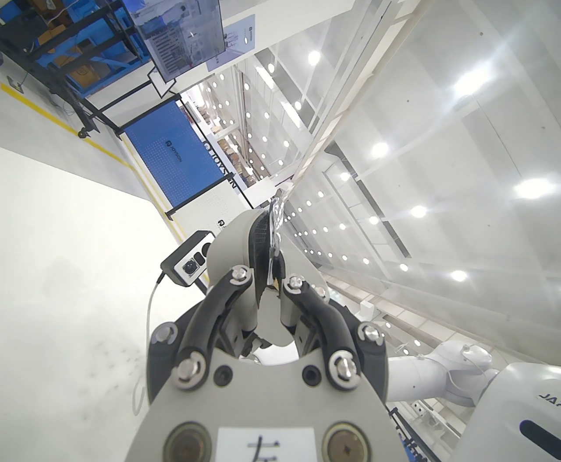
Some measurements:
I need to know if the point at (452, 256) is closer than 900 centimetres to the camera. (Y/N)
Y
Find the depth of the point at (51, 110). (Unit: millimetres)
About 1658 millimetres from the camera.
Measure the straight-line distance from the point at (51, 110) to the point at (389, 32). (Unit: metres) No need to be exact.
It comes to 4.92 metres.
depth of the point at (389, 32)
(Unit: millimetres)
3325 millimetres.
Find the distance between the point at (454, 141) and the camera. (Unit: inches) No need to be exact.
I'd say 144 inches.
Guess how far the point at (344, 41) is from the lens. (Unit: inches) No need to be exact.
Close to 160 inches.
